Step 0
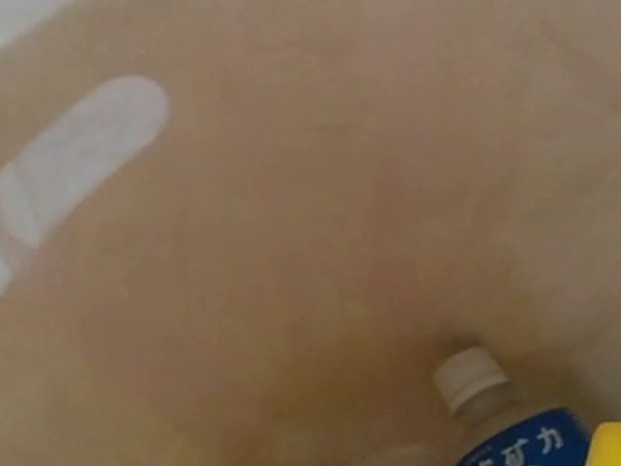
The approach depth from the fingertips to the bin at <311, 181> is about 0.156 metres.
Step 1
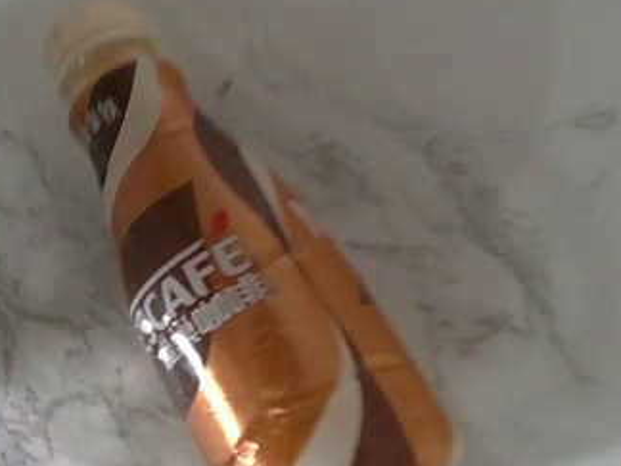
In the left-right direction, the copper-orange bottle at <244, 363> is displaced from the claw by 0.003 metres left.
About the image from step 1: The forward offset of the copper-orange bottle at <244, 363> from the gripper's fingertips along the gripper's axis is 0.068 metres.
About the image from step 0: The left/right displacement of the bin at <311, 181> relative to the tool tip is 0.017 metres right.
